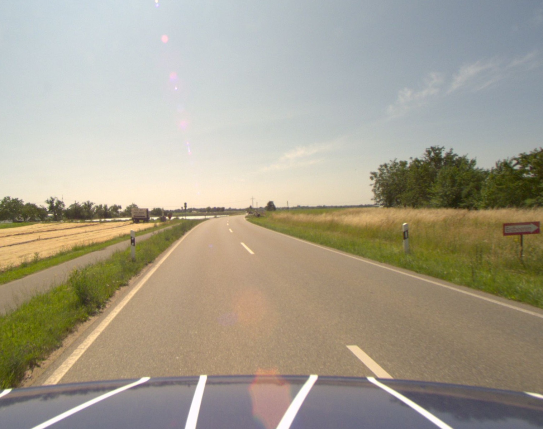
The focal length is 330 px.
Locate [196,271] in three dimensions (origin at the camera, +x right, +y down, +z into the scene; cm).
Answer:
(-212, 157, 870)

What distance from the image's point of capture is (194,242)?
54.7 ft

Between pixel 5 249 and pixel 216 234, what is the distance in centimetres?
1645

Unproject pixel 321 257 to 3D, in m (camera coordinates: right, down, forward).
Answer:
(1.50, 1.47, 11.64)

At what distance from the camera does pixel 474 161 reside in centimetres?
3671

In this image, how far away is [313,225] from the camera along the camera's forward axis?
94.5 feet

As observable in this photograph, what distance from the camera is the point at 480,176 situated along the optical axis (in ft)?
111

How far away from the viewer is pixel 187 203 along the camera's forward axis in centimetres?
6660

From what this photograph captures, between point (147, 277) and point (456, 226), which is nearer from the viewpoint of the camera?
point (147, 277)

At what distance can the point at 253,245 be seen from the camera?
49.7ft

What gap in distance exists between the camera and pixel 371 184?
5611cm

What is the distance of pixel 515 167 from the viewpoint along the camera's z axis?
26.6 m

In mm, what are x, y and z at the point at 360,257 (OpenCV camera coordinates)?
(2682, 1390, 11443)

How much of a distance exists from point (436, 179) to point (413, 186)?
1360 cm

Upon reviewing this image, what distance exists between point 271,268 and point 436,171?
36.7 meters

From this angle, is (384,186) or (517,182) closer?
(517,182)

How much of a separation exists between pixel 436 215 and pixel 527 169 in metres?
8.29

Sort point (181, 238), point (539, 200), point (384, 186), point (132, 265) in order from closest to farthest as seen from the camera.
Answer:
point (132, 265), point (181, 238), point (539, 200), point (384, 186)

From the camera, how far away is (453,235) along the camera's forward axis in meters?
15.4

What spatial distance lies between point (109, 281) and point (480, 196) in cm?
3232

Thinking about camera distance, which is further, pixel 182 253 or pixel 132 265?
pixel 182 253

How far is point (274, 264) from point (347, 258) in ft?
9.20

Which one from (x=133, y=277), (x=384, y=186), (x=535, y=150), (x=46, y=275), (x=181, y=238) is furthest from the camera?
(x=384, y=186)
